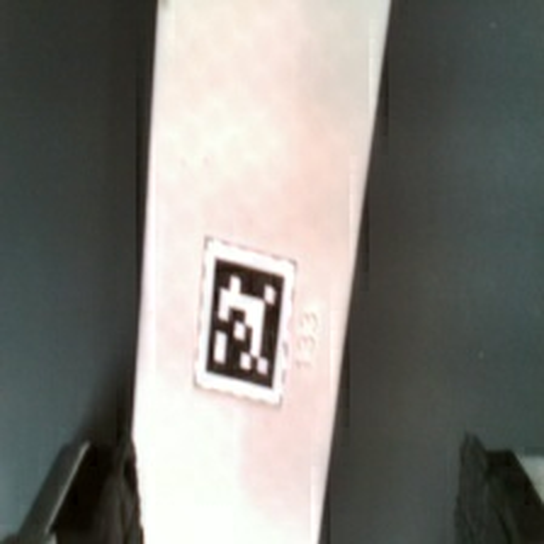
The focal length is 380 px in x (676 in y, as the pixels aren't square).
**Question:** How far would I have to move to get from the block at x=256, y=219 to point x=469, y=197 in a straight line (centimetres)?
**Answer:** I get 8 cm.

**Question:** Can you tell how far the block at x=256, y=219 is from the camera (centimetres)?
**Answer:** The block at x=256, y=219 sits about 11 cm away.

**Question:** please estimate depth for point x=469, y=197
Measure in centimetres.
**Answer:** 14 cm, roughly.

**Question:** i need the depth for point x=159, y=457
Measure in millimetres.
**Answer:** 117 mm, roughly.

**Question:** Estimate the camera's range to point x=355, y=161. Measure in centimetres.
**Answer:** That's 11 cm.

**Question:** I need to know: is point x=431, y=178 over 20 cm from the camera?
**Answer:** No

